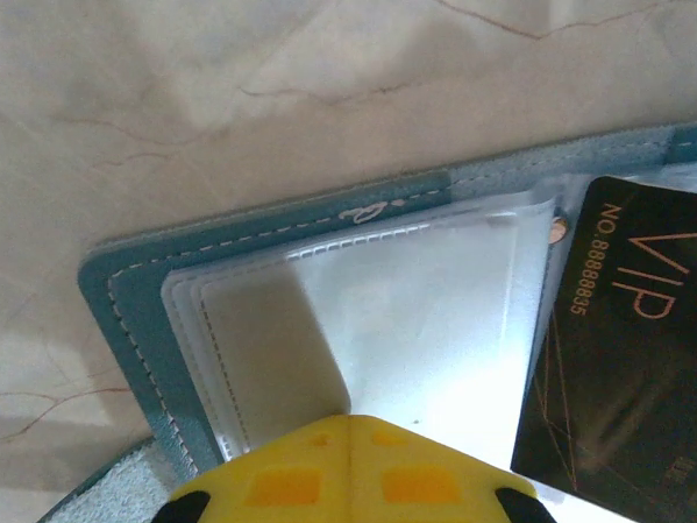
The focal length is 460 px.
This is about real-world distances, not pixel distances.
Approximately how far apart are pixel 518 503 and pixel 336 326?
1.47 inches

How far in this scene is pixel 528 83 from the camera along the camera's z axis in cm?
7.2

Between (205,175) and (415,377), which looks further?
(415,377)

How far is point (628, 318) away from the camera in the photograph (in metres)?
0.086

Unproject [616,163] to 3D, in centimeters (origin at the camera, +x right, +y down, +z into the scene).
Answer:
(4.8, -1.7, 8.1)

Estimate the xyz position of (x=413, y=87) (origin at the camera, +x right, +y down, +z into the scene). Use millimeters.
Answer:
(10, -25, 67)

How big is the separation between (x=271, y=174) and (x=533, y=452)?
0.305 feet

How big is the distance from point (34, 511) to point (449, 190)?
3.93 inches

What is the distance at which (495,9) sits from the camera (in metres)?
0.065

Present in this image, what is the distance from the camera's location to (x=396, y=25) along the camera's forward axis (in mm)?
62

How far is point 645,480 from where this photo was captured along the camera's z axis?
9.8 cm

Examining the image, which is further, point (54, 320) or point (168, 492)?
point (168, 492)

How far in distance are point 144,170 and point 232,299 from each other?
0.075ft

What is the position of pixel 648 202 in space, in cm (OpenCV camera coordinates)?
(4.9, -1.0, 7.5)

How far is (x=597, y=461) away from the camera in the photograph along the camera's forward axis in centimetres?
10.4

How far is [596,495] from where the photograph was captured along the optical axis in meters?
0.107

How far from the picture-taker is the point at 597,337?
9.0 centimetres

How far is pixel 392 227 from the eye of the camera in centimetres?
7.4

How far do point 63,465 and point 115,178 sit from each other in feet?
0.193

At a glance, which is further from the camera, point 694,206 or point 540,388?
point 540,388
